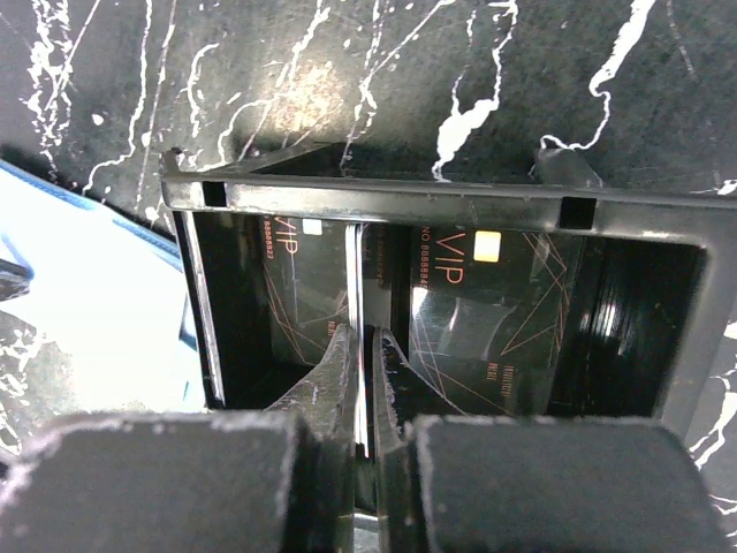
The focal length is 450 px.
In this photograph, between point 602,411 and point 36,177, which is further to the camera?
point 36,177

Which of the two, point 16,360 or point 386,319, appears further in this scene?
point 16,360

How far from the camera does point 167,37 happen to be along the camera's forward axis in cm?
18.7

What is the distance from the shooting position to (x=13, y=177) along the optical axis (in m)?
0.222

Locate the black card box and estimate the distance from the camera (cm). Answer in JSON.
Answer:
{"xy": [437, 205], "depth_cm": 9.3}

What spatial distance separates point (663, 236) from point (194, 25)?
0.187m

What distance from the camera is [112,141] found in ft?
0.702

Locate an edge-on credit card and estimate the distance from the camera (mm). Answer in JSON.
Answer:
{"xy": [358, 277], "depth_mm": 131}

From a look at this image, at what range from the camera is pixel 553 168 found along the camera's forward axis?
0.144 m

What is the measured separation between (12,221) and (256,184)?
0.684 feet

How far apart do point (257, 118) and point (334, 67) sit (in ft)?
0.132

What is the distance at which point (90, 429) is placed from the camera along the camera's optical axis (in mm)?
34

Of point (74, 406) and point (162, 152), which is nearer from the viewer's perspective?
point (162, 152)

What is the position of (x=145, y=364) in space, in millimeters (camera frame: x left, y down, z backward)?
(124, 46, -245)

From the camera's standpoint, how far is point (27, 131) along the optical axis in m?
0.225

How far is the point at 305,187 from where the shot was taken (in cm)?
10.0

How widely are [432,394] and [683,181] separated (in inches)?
5.18

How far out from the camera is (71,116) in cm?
21.5

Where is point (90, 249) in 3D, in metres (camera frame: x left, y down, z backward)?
(0.144, -0.016, -0.228)
